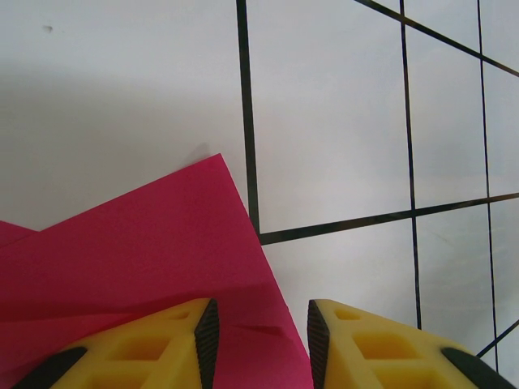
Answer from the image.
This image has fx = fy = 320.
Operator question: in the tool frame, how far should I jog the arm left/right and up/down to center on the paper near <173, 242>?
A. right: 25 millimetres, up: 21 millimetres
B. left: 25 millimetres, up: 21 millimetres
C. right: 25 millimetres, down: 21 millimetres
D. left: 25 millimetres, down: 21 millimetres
B

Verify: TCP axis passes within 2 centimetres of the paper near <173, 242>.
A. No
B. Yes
A

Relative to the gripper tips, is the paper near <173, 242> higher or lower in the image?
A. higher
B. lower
A

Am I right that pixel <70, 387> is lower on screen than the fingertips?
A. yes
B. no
A

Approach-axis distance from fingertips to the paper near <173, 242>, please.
5 millimetres

